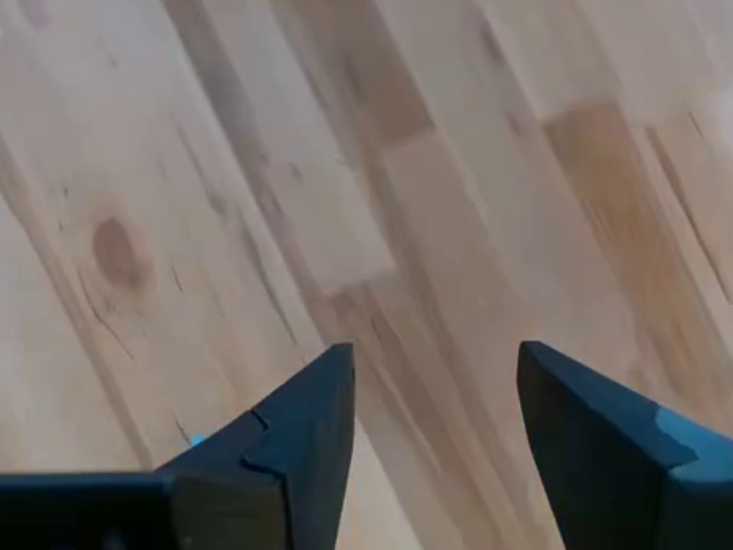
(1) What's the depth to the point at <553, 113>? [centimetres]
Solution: Somewhere near 23.4 centimetres.
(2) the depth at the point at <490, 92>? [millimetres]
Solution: Roughly 234 millimetres from the viewpoint.
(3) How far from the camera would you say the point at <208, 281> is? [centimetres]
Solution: It's 23.1 centimetres away.
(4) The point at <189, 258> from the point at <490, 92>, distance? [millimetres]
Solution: That's roughly 153 millimetres.
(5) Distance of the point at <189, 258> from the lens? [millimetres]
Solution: Somewhere near 231 millimetres.
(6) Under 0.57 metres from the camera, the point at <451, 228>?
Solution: yes
